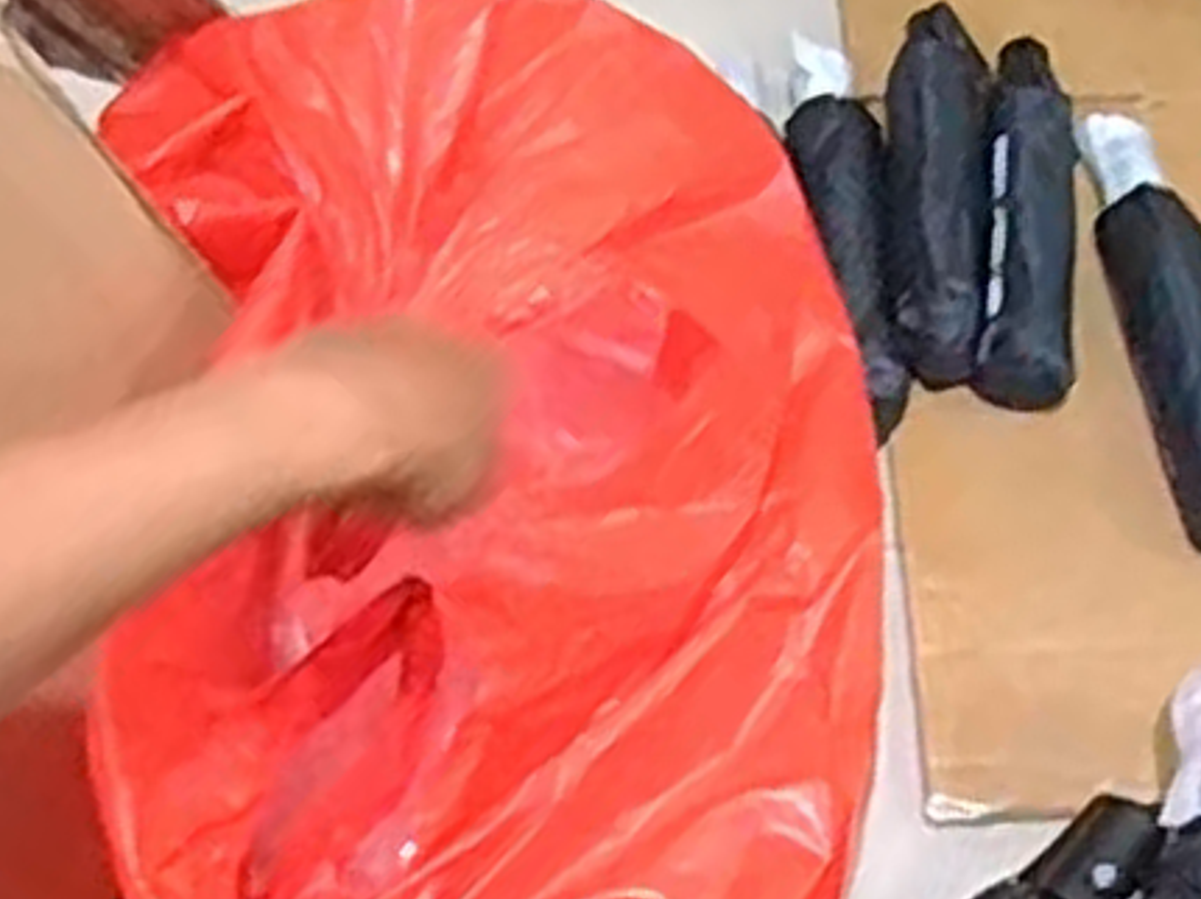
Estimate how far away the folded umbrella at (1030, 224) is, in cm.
105.0
